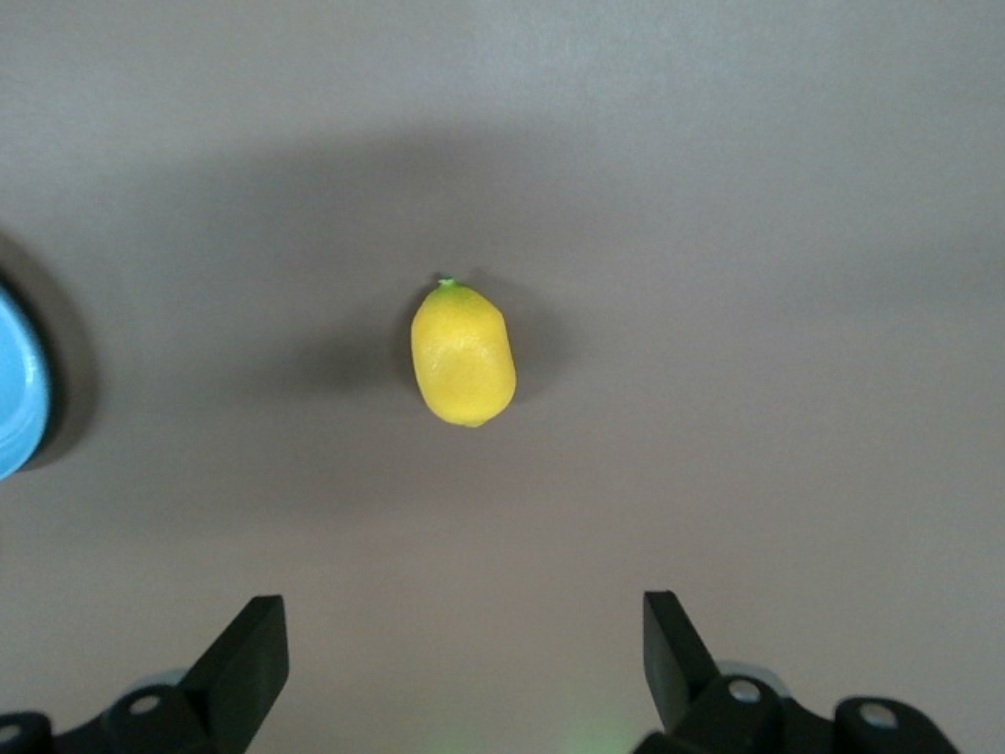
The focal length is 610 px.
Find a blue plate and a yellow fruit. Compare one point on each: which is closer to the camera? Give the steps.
Blue plate: at (25, 384), depth ≈ 40.1 cm
Yellow fruit: at (465, 373), depth ≈ 34.8 cm
Comparison: 34.8 < 40.1
Answer: yellow fruit
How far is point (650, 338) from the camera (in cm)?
39.9
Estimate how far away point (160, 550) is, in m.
0.476
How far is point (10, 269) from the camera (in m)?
0.381
